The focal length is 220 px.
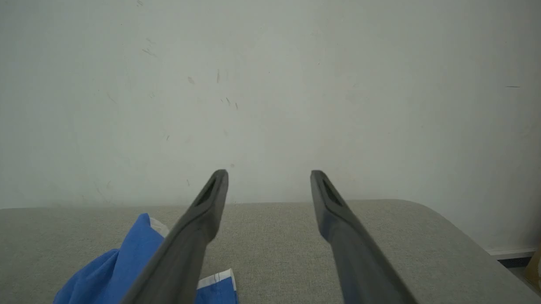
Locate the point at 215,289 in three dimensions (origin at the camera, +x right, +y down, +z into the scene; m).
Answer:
(-0.065, 0.162, 0.254)

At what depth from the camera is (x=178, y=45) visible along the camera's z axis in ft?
1.473

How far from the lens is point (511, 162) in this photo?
20.91 inches

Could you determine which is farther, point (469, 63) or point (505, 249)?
point (505, 249)

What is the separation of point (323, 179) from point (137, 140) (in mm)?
572

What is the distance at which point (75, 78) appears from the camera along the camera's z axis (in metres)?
0.480

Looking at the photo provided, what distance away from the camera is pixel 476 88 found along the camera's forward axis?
46.5cm

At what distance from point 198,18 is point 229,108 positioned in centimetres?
19.2

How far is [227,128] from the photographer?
1.714 feet

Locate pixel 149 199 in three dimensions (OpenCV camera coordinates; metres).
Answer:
(-0.344, 0.135, 0.612)

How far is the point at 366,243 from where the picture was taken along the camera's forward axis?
0.064 metres

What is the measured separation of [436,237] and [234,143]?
441 mm

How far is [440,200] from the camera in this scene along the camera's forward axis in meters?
0.584

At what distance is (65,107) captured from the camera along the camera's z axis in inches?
20.00

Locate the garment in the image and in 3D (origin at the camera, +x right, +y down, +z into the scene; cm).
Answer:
(118, 268), at (-16.1, 12.3, 22.4)

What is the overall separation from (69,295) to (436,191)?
2.448 feet

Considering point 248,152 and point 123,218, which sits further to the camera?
point 248,152
